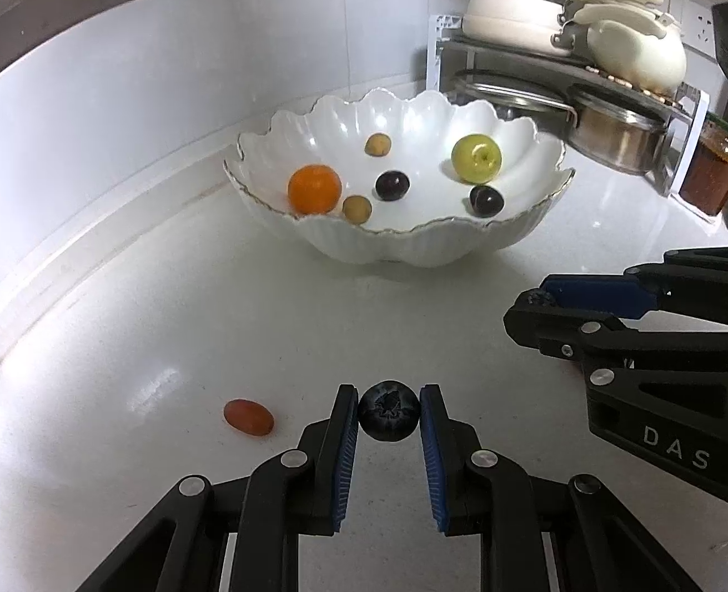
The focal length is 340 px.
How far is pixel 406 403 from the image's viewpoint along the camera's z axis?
0.112 metres

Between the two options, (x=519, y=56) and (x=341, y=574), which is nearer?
(x=341, y=574)

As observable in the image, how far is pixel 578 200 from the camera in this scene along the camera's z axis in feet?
0.985

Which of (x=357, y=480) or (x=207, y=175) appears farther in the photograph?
(x=207, y=175)

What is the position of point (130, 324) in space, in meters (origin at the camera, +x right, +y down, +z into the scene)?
(-0.186, 0.020, 0.224)

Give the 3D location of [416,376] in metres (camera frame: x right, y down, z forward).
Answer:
(0.029, 0.044, 0.182)

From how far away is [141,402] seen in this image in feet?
0.586

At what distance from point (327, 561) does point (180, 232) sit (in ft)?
1.003

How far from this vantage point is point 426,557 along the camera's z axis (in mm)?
117

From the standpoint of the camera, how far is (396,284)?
0.757ft

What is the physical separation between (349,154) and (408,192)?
0.091 meters

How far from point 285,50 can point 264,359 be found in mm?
359

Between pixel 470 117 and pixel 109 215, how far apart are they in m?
0.396

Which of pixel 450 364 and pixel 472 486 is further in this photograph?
pixel 450 364

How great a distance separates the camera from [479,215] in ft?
0.852

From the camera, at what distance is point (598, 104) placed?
1.029 feet

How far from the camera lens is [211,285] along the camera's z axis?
0.245 m

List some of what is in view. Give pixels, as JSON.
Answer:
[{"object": "jar", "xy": [712, 170]}]
